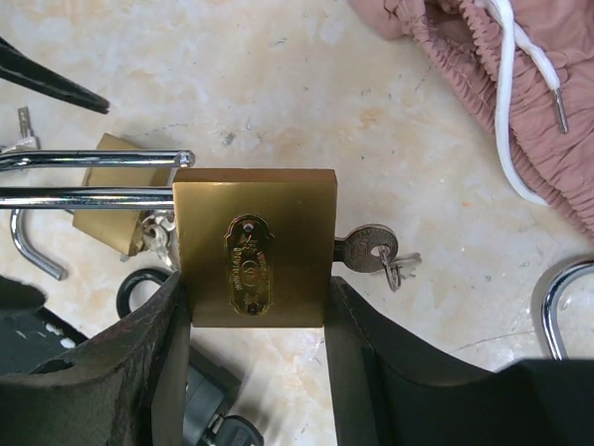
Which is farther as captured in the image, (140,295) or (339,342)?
(140,295)

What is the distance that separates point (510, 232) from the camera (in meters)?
0.220

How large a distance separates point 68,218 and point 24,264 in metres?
0.054

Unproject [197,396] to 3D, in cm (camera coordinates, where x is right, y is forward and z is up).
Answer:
(-5.5, 23.6, -9.7)

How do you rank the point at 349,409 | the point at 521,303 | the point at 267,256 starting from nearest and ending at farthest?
the point at 349,409 → the point at 267,256 → the point at 521,303

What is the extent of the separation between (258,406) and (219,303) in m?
0.151

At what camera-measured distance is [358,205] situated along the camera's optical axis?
9.47 inches

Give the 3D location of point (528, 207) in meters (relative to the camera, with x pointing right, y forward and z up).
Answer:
(0.115, 0.218, 0.008)

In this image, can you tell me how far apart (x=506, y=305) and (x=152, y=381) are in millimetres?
191

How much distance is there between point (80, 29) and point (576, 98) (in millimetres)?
305

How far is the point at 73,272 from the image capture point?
29.4 centimetres

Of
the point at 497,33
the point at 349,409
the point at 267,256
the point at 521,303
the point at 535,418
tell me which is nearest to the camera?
the point at 535,418

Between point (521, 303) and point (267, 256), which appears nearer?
point (267, 256)

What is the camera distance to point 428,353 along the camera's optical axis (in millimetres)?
83

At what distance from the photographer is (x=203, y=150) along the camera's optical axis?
26.7 cm

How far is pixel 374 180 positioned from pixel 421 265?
0.170ft

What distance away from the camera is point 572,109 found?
7.46 inches

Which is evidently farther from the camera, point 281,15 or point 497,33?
point 281,15

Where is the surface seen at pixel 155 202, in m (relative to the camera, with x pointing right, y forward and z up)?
(-0.042, 0.126, 0.006)

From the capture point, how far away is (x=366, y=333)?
94 millimetres

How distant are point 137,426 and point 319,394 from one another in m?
0.188

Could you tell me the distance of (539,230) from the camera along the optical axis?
0.709 ft

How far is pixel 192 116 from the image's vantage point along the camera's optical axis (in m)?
0.270
